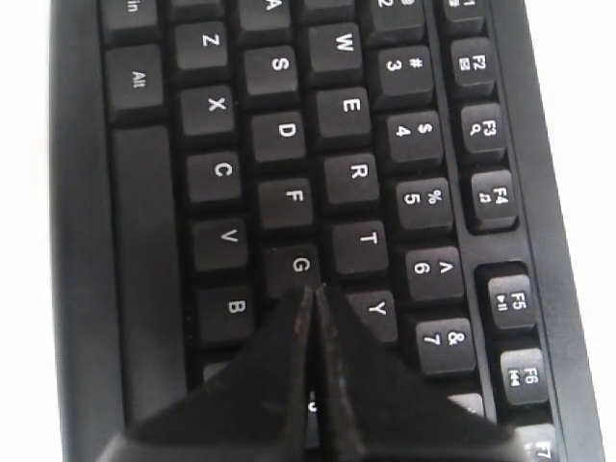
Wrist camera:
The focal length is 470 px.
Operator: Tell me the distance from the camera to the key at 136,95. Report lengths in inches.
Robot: 5.2 inches
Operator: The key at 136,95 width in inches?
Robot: 0.6 inches
